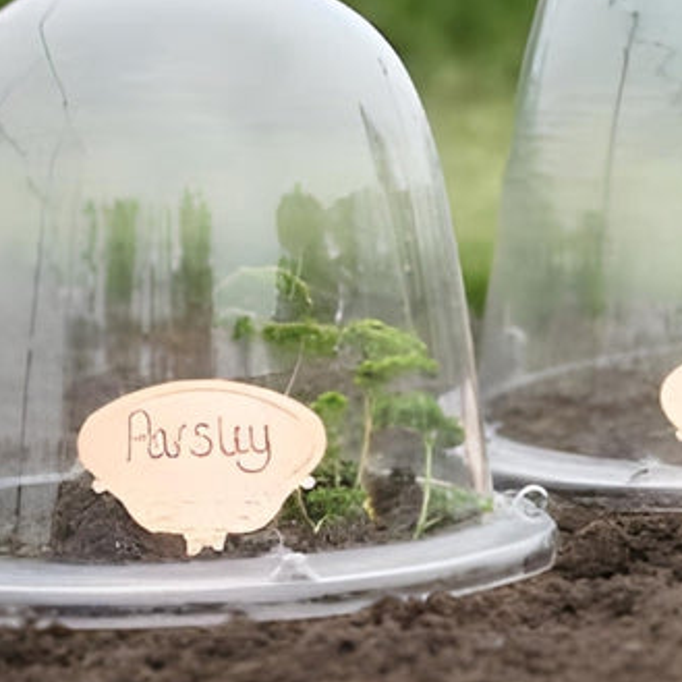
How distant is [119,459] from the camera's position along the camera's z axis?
2.31 metres

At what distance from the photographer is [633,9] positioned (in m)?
2.80

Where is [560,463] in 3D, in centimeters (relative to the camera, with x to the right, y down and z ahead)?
(27, 15, 278)

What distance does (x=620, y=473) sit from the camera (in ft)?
8.89

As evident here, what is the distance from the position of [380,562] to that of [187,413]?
25 centimetres

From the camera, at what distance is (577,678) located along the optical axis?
6.64 ft

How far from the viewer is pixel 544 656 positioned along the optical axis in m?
2.11

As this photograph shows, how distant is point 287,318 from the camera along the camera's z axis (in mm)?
2338

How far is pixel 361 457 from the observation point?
242 centimetres

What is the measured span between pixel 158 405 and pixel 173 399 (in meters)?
0.02

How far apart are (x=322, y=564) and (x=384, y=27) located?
14.7ft

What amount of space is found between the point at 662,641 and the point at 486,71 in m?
4.47

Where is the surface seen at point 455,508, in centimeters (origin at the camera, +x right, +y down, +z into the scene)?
(12, 18, 246)

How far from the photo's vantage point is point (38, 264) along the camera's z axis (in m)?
2.34

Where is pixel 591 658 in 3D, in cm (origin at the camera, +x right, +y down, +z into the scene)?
(23, 29, 209)

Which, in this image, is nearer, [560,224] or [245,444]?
[245,444]

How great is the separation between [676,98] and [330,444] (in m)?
0.68

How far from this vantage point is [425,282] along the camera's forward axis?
246 centimetres

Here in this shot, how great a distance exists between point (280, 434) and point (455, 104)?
3893mm

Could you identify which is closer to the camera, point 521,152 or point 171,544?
point 171,544

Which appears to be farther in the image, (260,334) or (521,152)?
(521,152)
